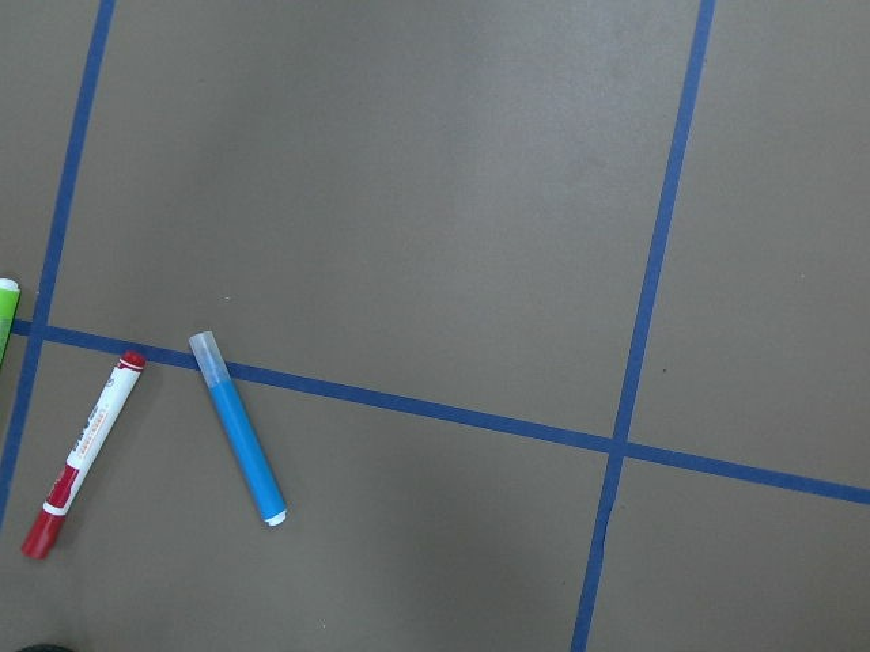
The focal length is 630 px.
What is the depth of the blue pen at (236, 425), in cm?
40.9
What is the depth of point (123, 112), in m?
0.423
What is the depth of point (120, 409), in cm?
41.0
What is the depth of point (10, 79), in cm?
42.2
